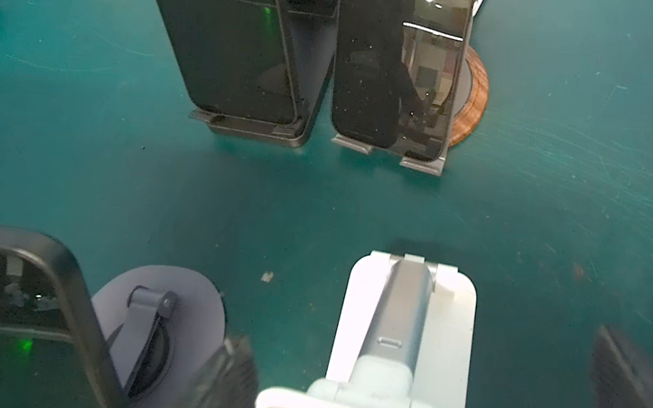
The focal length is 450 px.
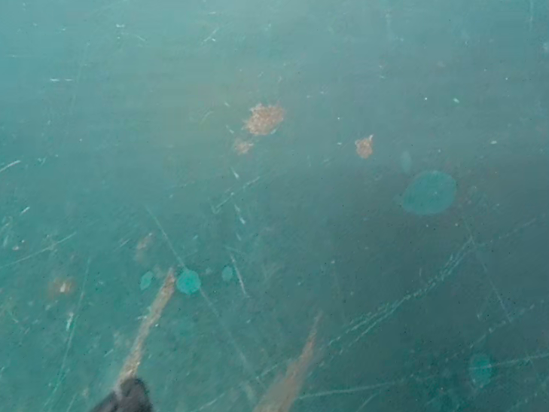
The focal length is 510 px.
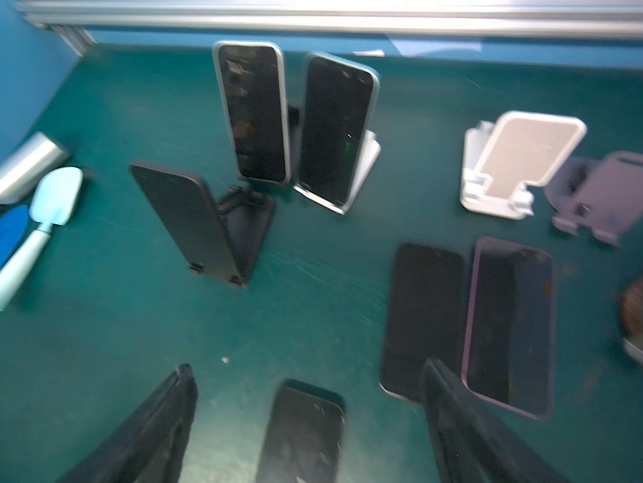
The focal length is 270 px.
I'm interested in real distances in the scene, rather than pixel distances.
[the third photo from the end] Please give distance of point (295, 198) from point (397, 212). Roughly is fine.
Straight line: 0.06 m.
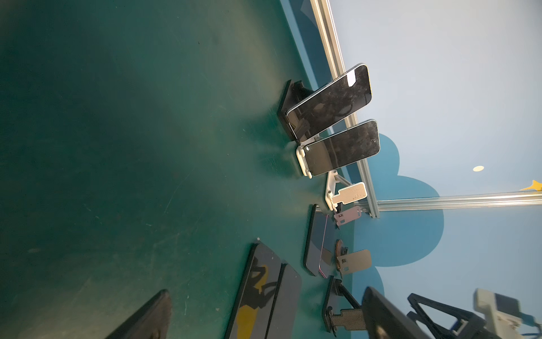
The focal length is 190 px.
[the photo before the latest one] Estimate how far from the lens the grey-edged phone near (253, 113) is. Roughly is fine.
Its depth is about 0.28 m.
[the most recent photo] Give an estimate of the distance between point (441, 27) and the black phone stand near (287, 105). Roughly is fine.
It's about 0.37 m.
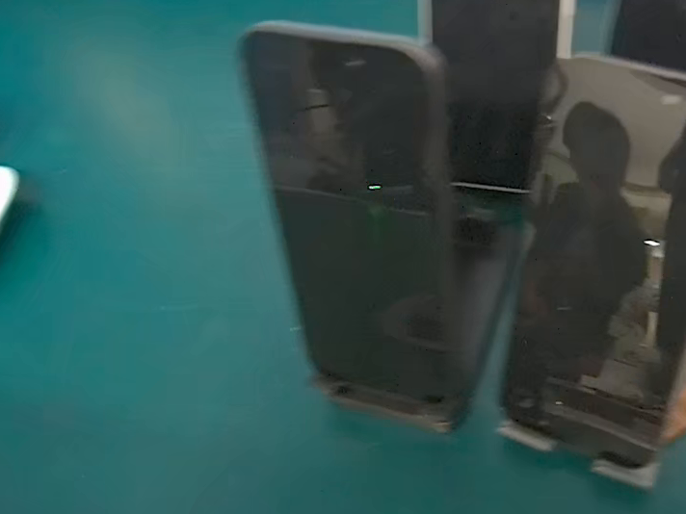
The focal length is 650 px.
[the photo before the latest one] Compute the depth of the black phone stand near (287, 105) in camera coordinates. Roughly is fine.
Maybe 0.36 m.
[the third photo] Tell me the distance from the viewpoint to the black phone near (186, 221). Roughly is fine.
Maybe 0.24 m.
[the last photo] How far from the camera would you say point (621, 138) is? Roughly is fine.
It's about 0.21 m away.
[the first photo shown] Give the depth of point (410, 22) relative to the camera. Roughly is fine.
It's 0.21 m away.
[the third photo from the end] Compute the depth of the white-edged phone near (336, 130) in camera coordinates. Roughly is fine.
The camera is 0.26 m from the white-edged phone near (336, 130).
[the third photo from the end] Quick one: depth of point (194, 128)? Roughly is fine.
The camera is 0.41 m from point (194, 128).
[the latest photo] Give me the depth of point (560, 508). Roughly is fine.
I'd say 0.26 m.
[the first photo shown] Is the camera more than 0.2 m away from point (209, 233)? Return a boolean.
true
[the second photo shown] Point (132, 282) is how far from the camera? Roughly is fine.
Depth: 0.19 m.
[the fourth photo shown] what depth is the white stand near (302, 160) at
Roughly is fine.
It's 0.40 m away.
